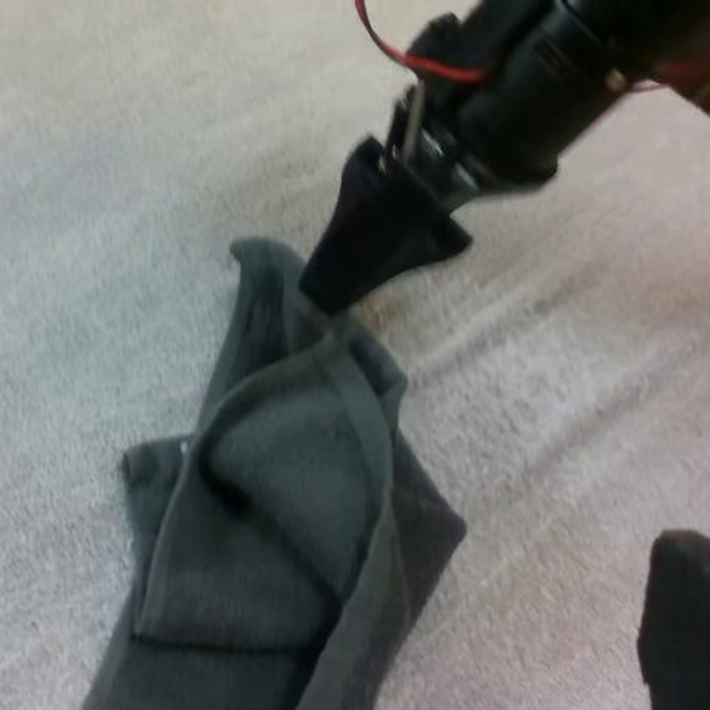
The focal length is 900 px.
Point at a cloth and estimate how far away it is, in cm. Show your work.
Position in the image: (298, 539)
Endpoints: (132, 450), (424, 601)
Apparent span = sqrt((424 - 132)^2 + (601 - 450)^2) = 329 px
Real span: about 15.1 cm
Distance from the camera = focal length * real span / apparent span = 900 * 15.1 / 329 = 41.3 cm
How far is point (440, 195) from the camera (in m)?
0.332
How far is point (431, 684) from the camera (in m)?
0.389
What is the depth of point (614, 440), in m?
0.472
